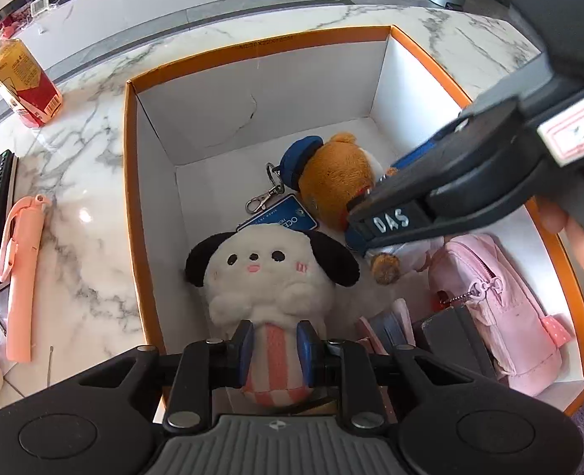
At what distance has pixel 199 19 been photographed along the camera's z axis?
44.48 inches

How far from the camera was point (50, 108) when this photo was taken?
32.2 cm

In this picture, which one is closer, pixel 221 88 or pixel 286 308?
pixel 286 308

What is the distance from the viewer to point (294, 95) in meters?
0.248

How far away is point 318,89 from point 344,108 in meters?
0.042

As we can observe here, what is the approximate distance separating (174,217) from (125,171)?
8.3cm

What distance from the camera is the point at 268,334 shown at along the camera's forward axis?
0.133 meters

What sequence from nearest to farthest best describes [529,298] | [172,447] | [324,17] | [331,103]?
[172,447] < [529,298] < [331,103] < [324,17]

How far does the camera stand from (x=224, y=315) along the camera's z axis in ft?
0.455

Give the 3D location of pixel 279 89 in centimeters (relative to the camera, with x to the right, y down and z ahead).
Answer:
(-0.9, -12.2, 23.7)

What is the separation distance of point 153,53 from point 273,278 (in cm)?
42.6

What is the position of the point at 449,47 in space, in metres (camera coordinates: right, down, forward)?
(0.255, -0.307, 0.388)

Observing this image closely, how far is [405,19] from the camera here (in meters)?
0.419

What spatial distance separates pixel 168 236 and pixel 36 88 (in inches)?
13.74

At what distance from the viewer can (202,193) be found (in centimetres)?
26.6

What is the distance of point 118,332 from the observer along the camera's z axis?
0.725 ft

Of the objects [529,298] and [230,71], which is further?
[230,71]

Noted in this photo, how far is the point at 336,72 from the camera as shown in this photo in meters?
0.237

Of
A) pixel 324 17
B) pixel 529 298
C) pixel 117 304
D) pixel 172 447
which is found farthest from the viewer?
pixel 324 17

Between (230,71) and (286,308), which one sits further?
(230,71)

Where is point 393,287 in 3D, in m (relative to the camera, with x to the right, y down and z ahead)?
(0.079, 0.038, 0.231)

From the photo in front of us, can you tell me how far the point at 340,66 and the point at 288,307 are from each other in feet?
0.664

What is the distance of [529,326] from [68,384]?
201mm
